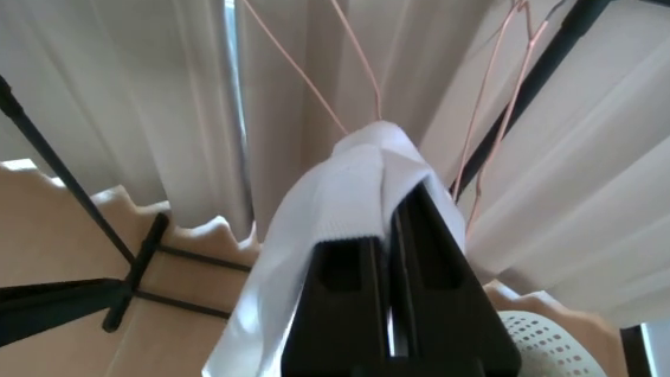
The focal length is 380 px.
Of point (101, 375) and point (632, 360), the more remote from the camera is point (632, 360).
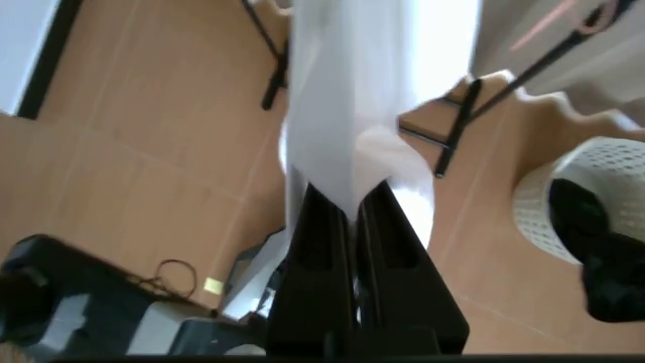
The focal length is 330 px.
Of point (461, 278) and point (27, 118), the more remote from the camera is point (27, 118).
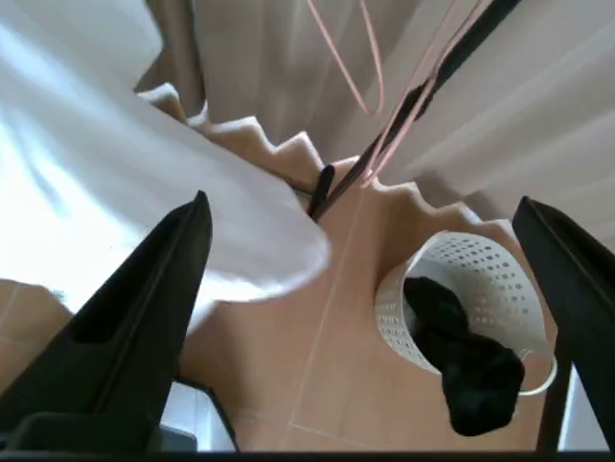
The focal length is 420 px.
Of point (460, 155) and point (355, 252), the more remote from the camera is point (355, 252).
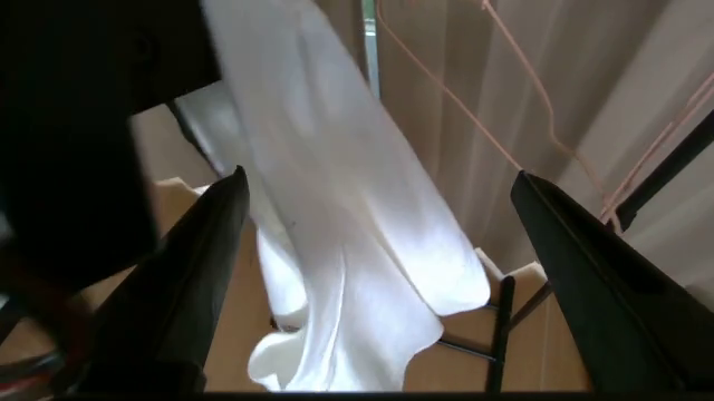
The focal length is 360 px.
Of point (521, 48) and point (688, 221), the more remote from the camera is point (688, 221).
